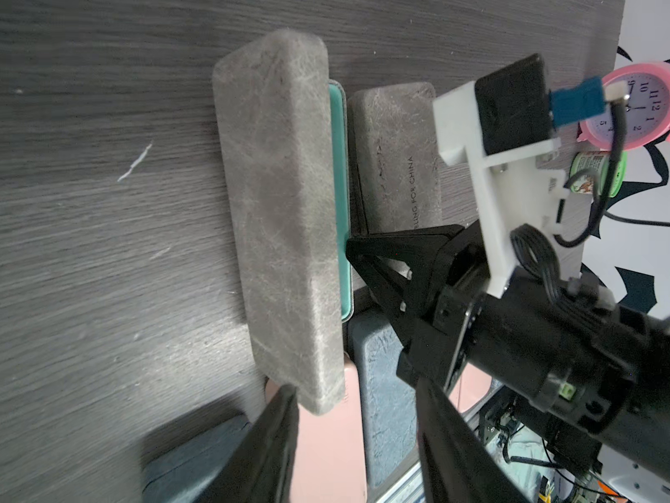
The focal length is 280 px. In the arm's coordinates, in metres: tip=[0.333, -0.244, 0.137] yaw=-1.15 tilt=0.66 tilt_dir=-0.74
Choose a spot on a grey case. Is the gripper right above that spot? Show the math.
Grey case: pixel (269, 79)
Spot straight below the gripper: (279, 323)
Error right in the image ≈ -0.002 m
Error up in the image ≈ 0.106 m
Image right, in the arm's axes = (cos(yaw), sin(yaw)) = (cos(-1.15), sin(-1.15)) = (0.408, -0.913)
Image up, in the arm's axes = (-sin(yaw), cos(yaw)) = (0.913, 0.408)
Move = error right · image right + error up · image up = -0.002 · (0.408, -0.913) + 0.106 · (0.913, 0.408) = (0.096, 0.045) m
New position = tip + move = (0.333, -0.244) + (0.096, 0.045) = (0.429, -0.199) m
Distance to move = √(0.096² + 0.045²) = 0.106 m
Lined up (within 0.02 m)? 0.106 ≥ 0.02, so no
